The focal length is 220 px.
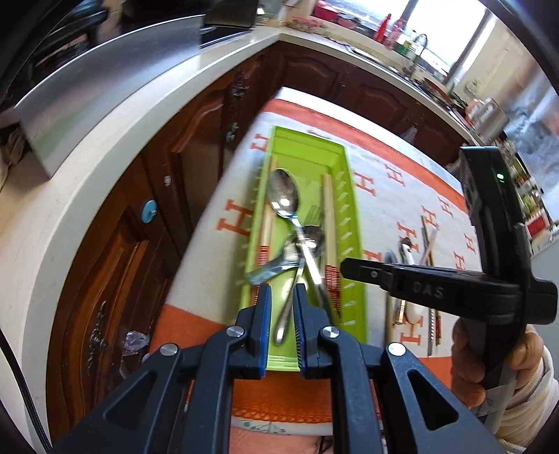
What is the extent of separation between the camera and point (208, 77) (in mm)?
265

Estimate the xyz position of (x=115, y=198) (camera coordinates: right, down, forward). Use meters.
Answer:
(-0.192, -0.045, 0.198)

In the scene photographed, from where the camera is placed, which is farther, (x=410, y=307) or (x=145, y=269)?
(x=145, y=269)

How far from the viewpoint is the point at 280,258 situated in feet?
0.73

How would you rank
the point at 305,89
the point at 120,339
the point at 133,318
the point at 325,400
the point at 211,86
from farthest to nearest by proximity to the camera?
the point at 305,89 → the point at 211,86 → the point at 133,318 → the point at 120,339 → the point at 325,400

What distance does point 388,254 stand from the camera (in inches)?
11.16

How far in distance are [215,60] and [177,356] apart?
1.353 ft

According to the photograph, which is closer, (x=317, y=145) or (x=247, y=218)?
(x=247, y=218)

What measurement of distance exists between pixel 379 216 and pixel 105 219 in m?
0.38

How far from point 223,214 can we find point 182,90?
183 millimetres

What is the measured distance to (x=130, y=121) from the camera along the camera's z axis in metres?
0.16

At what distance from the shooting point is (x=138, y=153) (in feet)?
0.70

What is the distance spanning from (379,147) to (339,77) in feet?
1.84

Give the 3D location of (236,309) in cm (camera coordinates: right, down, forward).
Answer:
(-4.2, 7.3, 20.3)

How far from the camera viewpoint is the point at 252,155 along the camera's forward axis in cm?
30.5

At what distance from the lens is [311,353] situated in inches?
2.77

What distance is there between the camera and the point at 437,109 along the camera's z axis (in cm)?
67.3
